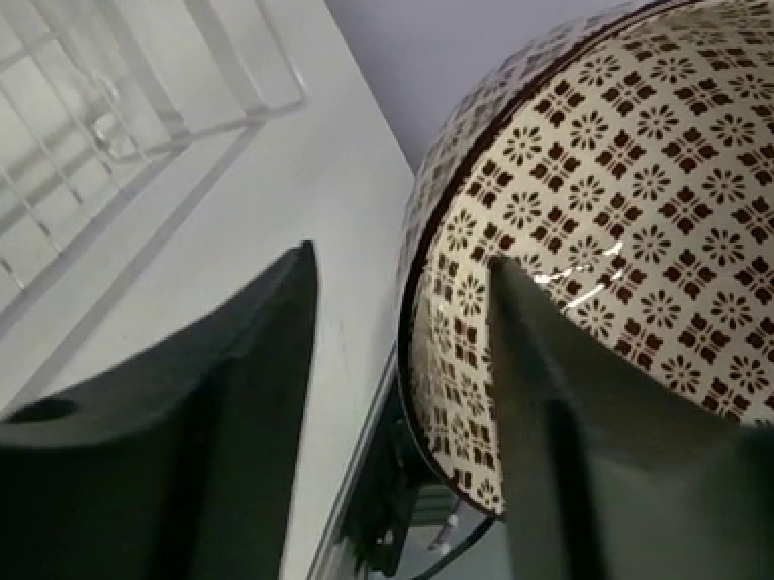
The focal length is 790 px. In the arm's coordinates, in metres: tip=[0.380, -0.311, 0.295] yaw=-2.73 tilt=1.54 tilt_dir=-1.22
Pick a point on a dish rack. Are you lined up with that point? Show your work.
Dish rack: at (29, 27)
Where the gripper would land if lowered straight down: (402, 268)
Error right in the picture ≈ 0.042 m (measured in the arm's xy plane; from this camera angle, the point appears left of the landing spot)
Error up in the picture ≈ 0.240 m
Picture right, in the arm's axes = (cos(yaw), sin(yaw)) = (cos(-2.73), sin(-2.73)) = (-0.916, -0.400)
Picture up, in the arm's axes = (-sin(yaw), cos(yaw)) = (0.400, -0.916)
Move = error right × picture right + error up × picture up = 0.042 × (-0.916, -0.400) + 0.240 × (0.400, -0.916) = (0.058, -0.237) m
Goal = tip + move = (0.380, -0.311) + (0.058, -0.237) = (0.438, -0.548) m
Distance to move = √(0.058² + (-0.237)²) = 0.244 m
Lined up (within 0.02 m)? 0.244 ≥ 0.02, so no
